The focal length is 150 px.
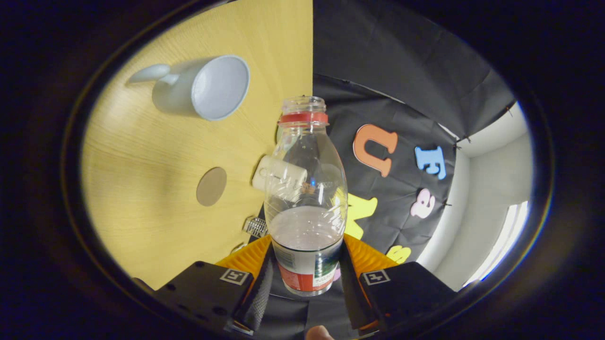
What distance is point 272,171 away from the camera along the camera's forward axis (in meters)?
0.096

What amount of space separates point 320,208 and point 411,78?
114.2 cm

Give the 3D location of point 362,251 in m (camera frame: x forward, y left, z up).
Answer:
(0.096, -0.041, -0.064)

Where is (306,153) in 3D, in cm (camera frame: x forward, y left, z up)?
(9.1, 0.0, 1.5)

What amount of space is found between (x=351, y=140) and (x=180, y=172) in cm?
84.1

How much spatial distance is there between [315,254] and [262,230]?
0.557m

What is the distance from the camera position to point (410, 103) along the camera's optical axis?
828 mm

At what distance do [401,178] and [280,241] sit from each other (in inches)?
39.96

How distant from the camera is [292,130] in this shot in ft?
0.310

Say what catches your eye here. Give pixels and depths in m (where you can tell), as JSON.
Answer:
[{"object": "white cup", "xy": [203, 89]}, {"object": "uncapped bottle", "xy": [305, 198], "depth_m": 0.089}, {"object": "round coaster", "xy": [211, 186], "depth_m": 0.348}, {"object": "wooden table", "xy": [142, 188]}]

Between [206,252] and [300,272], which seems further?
[206,252]

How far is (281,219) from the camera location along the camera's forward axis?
94mm

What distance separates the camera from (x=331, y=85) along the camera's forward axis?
87.4cm

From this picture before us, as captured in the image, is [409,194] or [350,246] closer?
[350,246]

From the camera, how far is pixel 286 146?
0.310 feet

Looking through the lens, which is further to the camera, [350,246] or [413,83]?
[413,83]

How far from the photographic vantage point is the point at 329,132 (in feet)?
2.760

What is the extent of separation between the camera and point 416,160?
912mm
